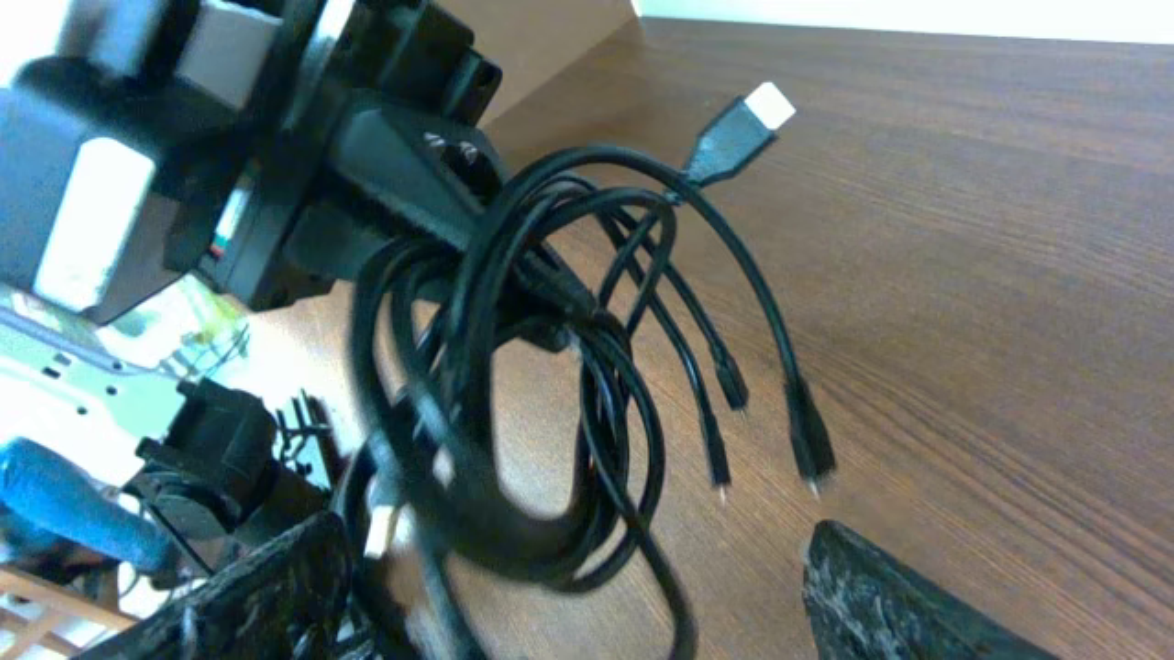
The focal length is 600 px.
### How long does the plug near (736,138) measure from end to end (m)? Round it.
about 0.04 m

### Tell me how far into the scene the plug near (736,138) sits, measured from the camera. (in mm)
about 183 mm

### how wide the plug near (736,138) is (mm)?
about 17 mm

